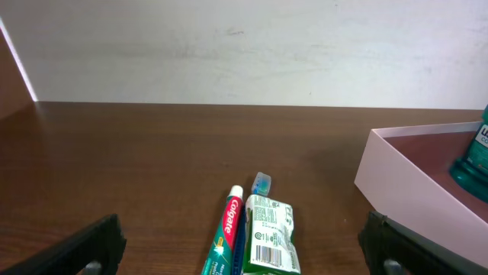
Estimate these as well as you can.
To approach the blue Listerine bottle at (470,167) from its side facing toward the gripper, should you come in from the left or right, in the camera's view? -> left
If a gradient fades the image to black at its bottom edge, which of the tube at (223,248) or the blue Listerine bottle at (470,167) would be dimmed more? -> the tube
